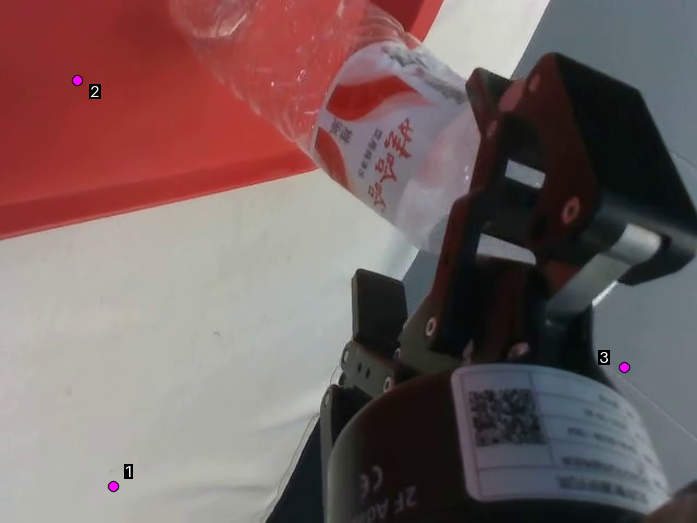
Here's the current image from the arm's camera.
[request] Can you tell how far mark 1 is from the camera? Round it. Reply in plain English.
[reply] Its depth is about 0.61 m.
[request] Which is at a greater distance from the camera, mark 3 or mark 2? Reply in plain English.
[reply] It's mark 3.
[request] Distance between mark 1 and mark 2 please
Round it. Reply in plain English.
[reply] About 0.43 m, straight-line.
